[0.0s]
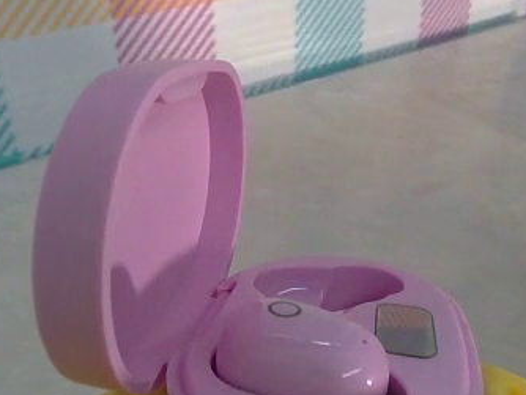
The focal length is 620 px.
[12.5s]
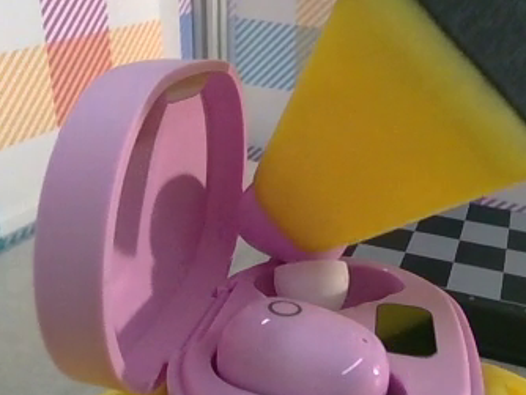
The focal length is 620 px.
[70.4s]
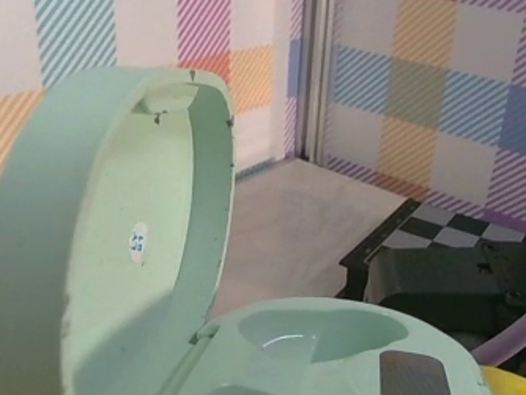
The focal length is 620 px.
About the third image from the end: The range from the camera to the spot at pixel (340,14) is 60.6 centimeters.
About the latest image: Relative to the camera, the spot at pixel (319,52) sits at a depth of 90.4 centimeters.
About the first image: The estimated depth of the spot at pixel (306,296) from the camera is 10.6 centimeters.
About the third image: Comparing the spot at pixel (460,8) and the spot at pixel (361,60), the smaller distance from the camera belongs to the spot at pixel (460,8).
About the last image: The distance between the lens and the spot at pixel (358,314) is 9.6 centimeters.
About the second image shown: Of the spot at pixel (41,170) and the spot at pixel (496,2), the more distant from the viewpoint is the spot at pixel (41,170).
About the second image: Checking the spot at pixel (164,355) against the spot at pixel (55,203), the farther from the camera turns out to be the spot at pixel (164,355).
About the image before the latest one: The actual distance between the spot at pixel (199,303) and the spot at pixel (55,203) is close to 3.9 centimeters.
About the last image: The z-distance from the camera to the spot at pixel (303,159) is 91.7 centimeters.
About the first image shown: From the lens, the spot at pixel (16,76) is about 46.0 centimeters away.
